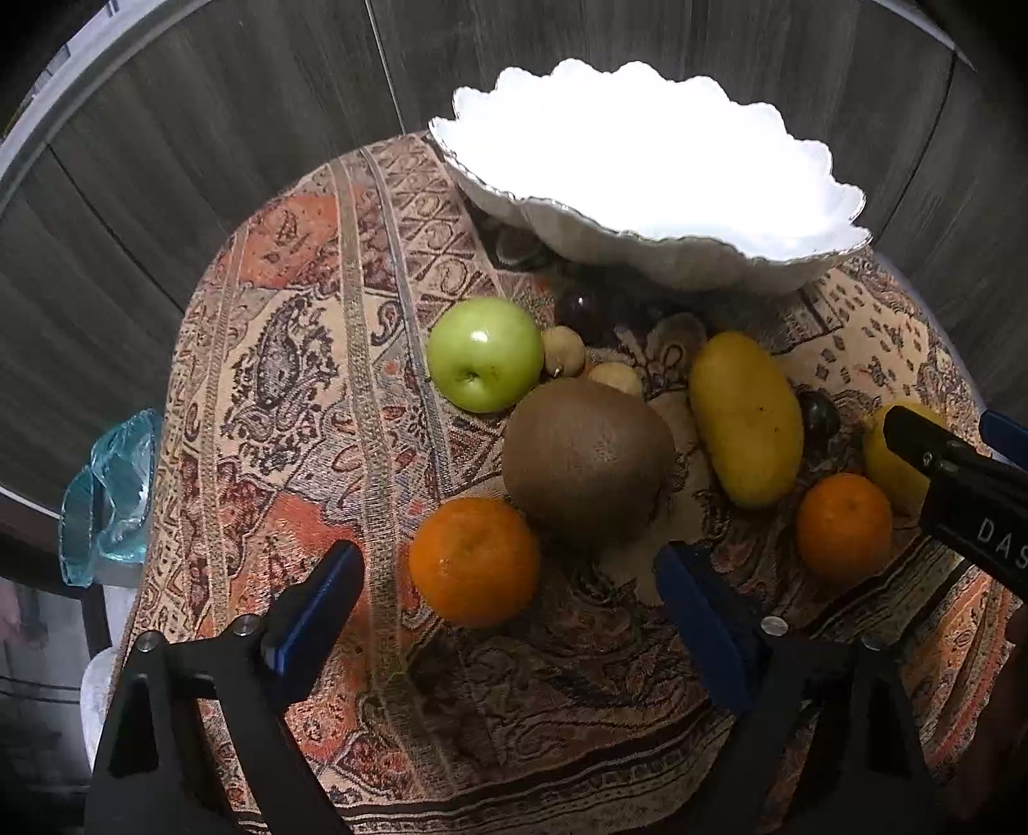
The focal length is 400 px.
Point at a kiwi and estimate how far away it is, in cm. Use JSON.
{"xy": [586, 453], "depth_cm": 12.0}
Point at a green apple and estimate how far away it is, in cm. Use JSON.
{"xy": [483, 346], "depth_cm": 14.4}
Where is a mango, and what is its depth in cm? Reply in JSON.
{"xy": [744, 404], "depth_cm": 13.4}
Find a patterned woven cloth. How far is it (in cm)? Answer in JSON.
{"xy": [308, 427], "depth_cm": 17.8}
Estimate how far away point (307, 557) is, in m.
0.151
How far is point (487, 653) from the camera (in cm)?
13.4
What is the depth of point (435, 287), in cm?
20.9
